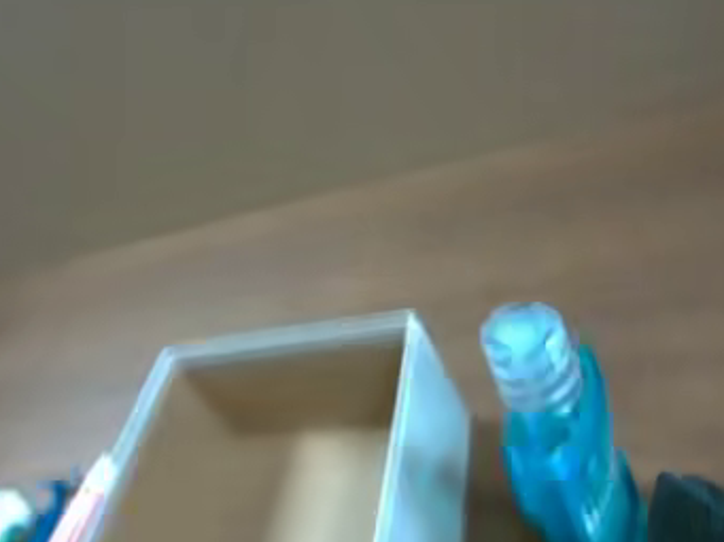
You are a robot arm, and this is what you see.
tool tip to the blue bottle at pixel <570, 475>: 0.209 metres
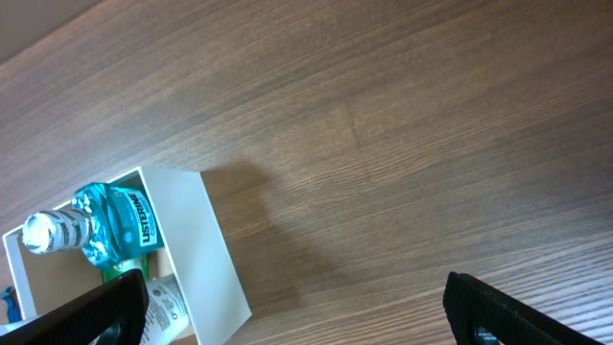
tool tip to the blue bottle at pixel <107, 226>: 0.234 metres
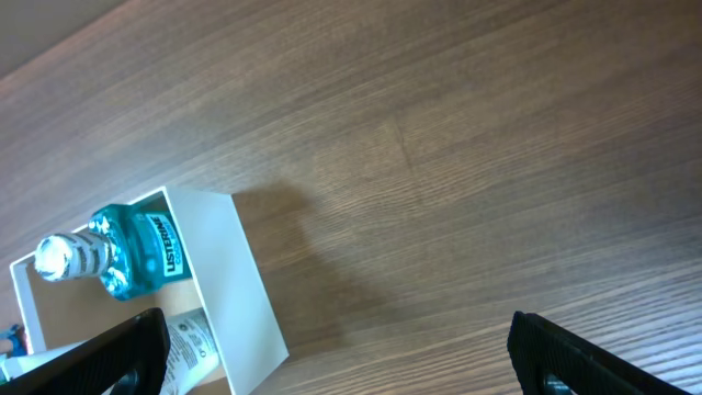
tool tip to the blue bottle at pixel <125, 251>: 0.239 metres
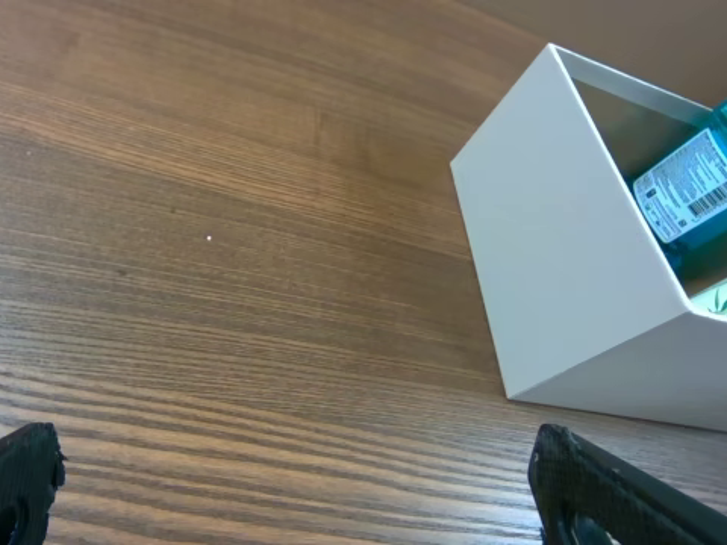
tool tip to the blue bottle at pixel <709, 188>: 0.347 metres
